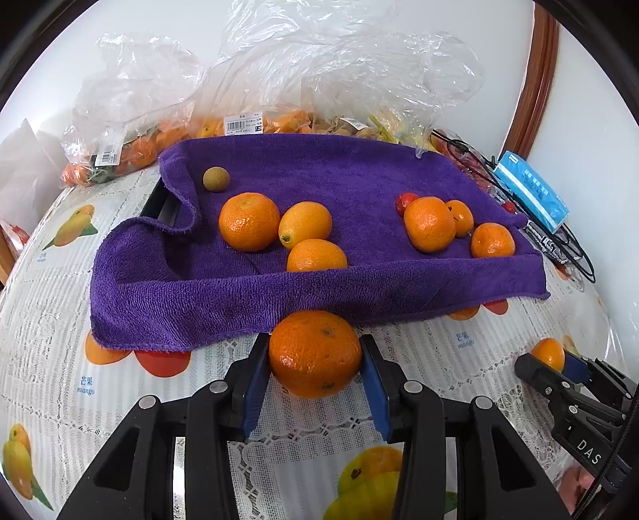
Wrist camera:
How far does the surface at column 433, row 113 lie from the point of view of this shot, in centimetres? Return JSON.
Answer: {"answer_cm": 19.3}
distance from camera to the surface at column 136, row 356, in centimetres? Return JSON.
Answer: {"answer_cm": 10.6}
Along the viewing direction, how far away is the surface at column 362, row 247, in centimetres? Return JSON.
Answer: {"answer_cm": 17.7}
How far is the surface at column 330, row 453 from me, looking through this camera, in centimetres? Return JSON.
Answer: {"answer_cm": 9.3}
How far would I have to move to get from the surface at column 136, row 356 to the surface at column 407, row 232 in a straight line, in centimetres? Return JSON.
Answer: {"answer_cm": 20.0}
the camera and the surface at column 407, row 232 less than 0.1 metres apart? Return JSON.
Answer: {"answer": false}
